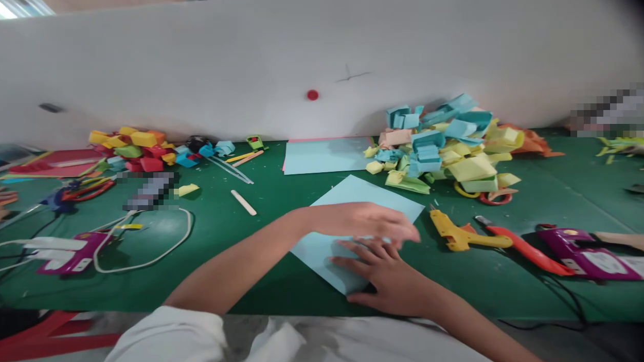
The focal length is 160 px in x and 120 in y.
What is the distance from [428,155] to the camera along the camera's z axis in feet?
1.282

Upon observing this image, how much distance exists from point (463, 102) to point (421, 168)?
259 millimetres

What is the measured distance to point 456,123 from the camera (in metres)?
0.383

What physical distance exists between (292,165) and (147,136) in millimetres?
468

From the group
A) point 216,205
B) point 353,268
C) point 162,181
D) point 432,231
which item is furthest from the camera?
point 162,181

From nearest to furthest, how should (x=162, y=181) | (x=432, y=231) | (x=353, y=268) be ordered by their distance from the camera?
(x=353, y=268)
(x=432, y=231)
(x=162, y=181)

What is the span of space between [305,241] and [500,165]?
24.06 inches

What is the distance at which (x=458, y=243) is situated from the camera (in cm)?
31.8

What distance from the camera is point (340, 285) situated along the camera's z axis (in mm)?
277

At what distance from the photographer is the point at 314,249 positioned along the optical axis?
1.063ft

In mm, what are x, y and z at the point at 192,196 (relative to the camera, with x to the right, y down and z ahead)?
(-362, 59, 443)

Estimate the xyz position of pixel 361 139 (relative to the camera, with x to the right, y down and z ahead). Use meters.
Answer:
(0.142, -0.199, 0.613)

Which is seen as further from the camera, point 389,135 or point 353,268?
point 389,135

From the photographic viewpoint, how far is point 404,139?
1.485 feet

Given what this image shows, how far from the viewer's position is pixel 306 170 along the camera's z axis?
49.4 centimetres

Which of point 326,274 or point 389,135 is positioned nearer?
point 326,274

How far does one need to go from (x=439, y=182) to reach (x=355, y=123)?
1.178 ft

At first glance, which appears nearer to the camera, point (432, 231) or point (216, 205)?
point (432, 231)

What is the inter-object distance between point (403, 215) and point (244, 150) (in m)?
0.610

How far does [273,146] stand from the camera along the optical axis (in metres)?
0.597

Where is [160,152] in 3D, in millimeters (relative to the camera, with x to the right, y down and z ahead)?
(-533, -127, 521)

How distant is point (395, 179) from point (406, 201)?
0.079 meters

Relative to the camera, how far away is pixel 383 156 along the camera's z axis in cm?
49.0
